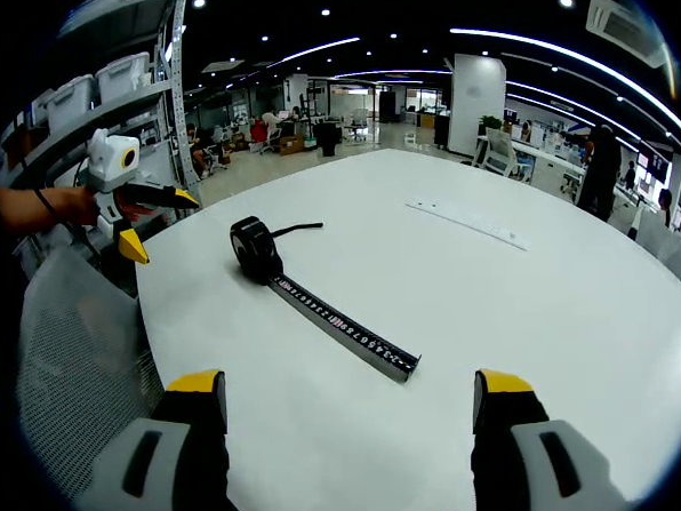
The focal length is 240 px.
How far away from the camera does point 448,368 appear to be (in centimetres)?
21.6

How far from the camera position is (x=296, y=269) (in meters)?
0.368

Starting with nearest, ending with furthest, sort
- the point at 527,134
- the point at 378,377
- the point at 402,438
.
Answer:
the point at 402,438
the point at 378,377
the point at 527,134

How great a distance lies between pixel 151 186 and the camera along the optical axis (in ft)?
0.865

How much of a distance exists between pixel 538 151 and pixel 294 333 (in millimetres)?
3558

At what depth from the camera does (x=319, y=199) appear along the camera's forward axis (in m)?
0.588

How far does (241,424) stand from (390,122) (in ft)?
20.718

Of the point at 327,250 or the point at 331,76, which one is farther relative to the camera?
the point at 331,76

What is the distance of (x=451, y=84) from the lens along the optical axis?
4.080 metres

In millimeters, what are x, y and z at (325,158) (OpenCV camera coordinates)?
(-286, -1721, 4038)

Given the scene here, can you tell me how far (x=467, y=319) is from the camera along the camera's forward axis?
266mm

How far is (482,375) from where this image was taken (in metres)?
0.090

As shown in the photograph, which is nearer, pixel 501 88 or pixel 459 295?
pixel 459 295

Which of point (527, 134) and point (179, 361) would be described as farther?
point (527, 134)

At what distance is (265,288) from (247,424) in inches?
7.64

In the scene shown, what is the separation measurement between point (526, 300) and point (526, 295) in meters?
0.010

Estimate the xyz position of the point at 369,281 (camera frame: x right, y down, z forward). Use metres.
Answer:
(0.041, 0.037, 0.335)

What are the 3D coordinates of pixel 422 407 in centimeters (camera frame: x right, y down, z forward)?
(7.5, 14.3, 18.5)

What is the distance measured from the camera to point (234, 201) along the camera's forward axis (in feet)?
2.054

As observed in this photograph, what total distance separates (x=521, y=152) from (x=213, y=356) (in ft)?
11.005

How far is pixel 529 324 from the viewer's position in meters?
0.242

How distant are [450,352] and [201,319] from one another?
319 millimetres

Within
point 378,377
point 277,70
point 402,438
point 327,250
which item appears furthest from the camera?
point 277,70
